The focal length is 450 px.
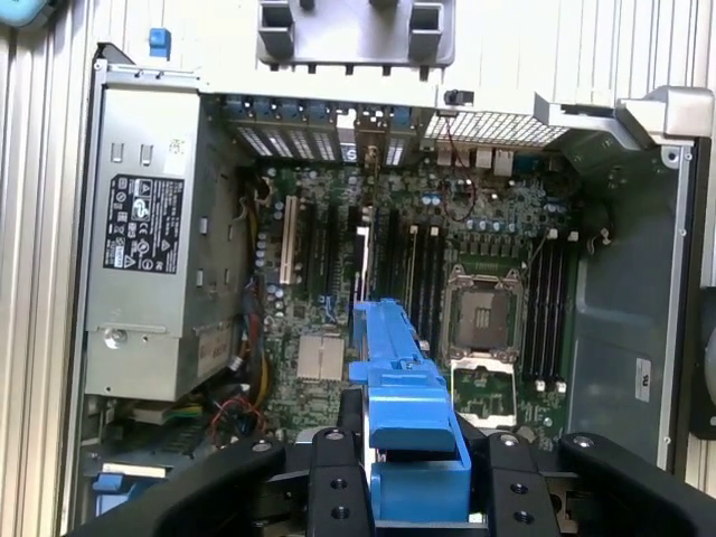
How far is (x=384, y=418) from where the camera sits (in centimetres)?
10.9

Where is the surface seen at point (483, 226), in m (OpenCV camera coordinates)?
(0.124, -0.047, 0.434)

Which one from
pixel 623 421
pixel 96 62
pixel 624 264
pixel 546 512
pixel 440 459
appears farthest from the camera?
pixel 624 264

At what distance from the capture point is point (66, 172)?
47.4cm

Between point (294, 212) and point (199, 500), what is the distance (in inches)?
14.09

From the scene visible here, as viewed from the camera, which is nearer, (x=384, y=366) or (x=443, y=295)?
(x=384, y=366)

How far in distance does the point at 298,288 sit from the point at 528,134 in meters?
0.251

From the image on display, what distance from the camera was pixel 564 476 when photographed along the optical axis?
0.108m

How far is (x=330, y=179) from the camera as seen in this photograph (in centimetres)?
44.5

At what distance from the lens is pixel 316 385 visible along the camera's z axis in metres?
0.444

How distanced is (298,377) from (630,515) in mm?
369

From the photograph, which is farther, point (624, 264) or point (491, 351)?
point (491, 351)

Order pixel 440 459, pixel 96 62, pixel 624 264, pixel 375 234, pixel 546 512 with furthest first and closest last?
pixel 375 234
pixel 624 264
pixel 96 62
pixel 440 459
pixel 546 512

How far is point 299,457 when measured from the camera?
115 millimetres

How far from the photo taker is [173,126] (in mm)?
296

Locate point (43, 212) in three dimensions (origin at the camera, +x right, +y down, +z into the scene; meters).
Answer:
(-0.340, -0.068, 0.475)

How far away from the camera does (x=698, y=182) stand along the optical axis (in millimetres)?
301

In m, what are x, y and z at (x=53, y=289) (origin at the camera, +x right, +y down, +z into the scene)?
(-0.328, 0.016, 0.474)

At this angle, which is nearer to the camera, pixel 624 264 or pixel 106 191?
pixel 106 191

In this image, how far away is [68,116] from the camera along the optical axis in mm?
472

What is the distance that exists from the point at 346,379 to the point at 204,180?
235 mm

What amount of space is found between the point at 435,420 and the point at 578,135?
0.324 metres

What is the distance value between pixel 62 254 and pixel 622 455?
1.757 ft
